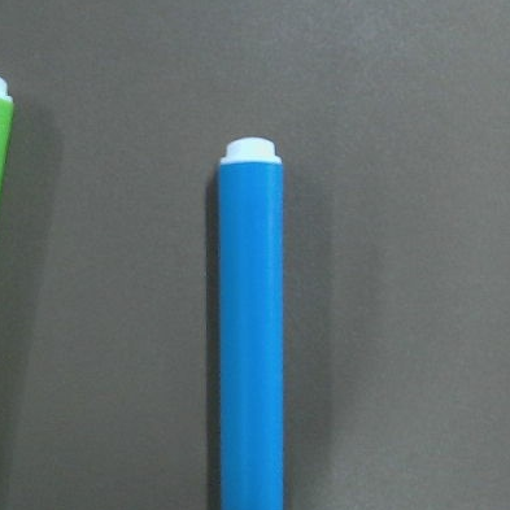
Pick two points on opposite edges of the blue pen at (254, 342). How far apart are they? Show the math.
Real span ≈ 1.5 cm
Edge pixels: (221, 342), (282, 342)
Apparent span = 282 - 221 = 61 px
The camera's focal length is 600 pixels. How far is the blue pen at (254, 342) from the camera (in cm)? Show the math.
Depth = focal length · real span / apparent span = 600 · 1.5 / 61 = 14.8 cm
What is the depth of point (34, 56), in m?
0.155
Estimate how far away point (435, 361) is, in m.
0.158
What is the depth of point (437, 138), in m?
0.158
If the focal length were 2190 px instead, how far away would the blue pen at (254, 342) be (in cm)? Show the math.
Depth = focal length · real span / apparent span = 2190 · 1.5 / 61 = 53.9 cm
